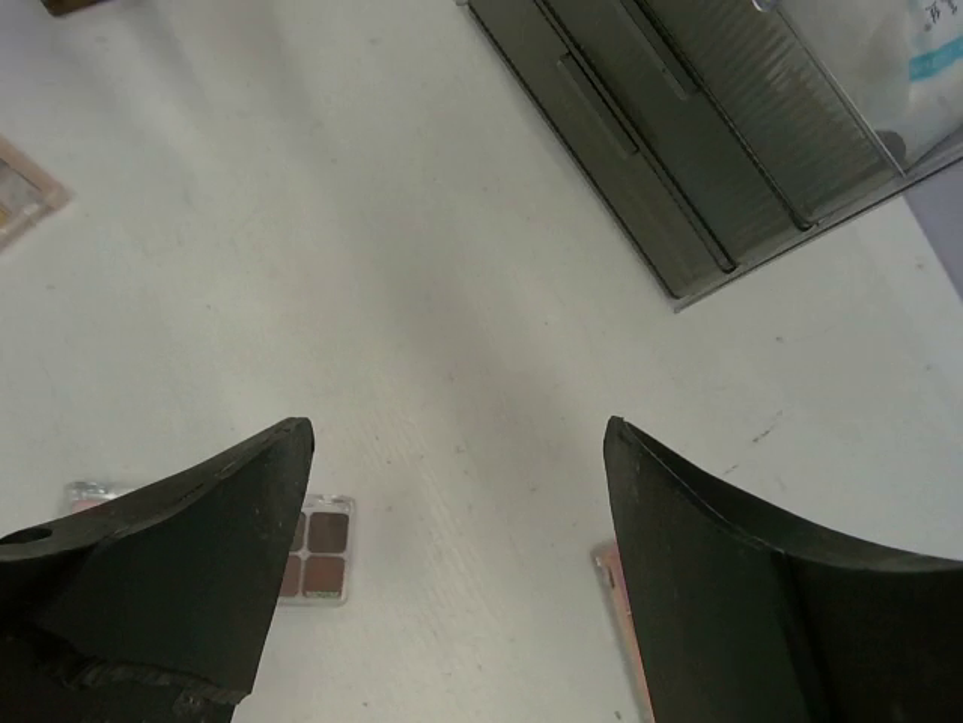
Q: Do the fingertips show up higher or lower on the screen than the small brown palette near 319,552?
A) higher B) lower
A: A)
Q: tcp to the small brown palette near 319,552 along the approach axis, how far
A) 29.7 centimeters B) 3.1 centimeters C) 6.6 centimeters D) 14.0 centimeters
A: B)
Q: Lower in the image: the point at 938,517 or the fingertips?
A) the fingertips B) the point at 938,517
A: B)
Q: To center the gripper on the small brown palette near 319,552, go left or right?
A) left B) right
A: A)
